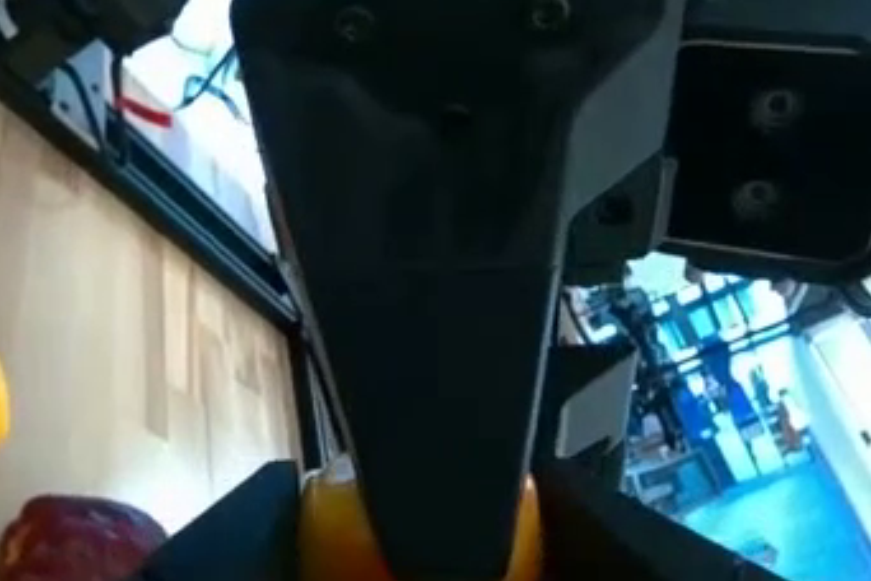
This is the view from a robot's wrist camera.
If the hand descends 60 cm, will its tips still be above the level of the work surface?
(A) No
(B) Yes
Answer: A
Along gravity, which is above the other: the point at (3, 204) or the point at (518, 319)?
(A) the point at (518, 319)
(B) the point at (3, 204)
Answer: A
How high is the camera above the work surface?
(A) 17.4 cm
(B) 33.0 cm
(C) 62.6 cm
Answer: B
